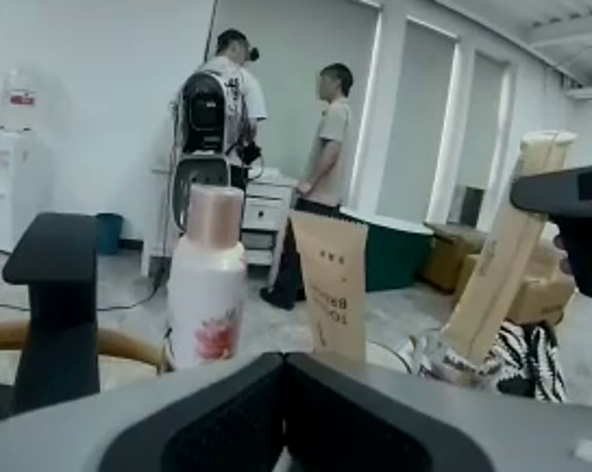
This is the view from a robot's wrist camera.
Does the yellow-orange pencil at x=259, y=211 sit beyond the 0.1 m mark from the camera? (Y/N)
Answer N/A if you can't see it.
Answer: N/A
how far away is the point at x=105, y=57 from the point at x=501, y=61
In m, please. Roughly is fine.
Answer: approximately 4.4 m
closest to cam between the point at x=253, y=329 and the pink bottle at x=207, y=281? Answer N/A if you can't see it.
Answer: the pink bottle at x=207, y=281
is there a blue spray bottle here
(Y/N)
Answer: N
